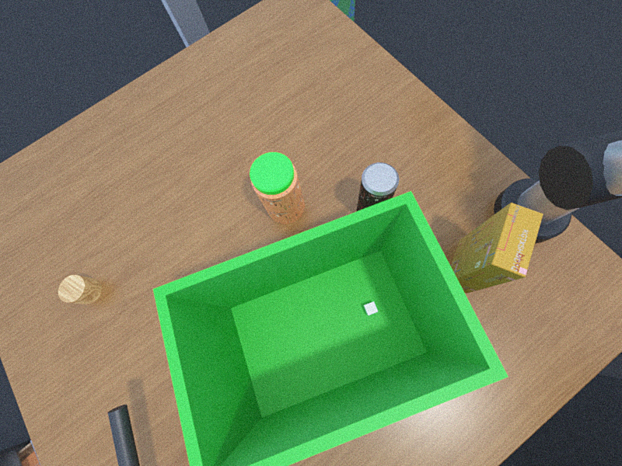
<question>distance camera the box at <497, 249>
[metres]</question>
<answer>0.368</answer>
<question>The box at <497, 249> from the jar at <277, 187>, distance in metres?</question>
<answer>0.289</answer>
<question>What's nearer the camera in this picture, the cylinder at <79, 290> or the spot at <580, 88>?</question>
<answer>cylinder at <79, 290></answer>
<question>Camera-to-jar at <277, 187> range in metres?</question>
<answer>0.446</answer>
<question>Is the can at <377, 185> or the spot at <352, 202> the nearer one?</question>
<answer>can at <377, 185></answer>
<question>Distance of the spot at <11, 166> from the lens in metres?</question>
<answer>0.670</answer>
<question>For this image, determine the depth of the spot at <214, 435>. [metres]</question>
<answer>0.327</answer>
